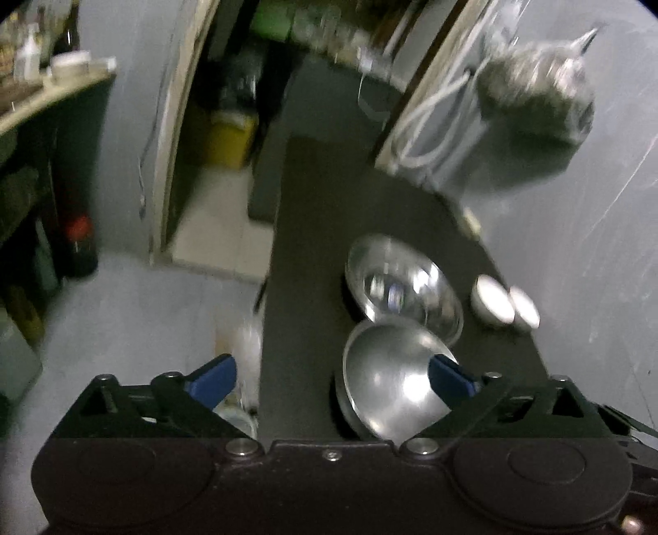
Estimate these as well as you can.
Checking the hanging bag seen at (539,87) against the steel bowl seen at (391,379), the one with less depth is the steel bowl.
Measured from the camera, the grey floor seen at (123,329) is 90 cm away.
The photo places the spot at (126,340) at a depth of 88 cm.
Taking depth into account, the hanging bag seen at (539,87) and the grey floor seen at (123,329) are 135 cm apart.
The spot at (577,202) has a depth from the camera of 44 cm.
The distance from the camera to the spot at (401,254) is 41 cm.
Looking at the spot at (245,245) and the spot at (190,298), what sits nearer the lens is the spot at (190,298).
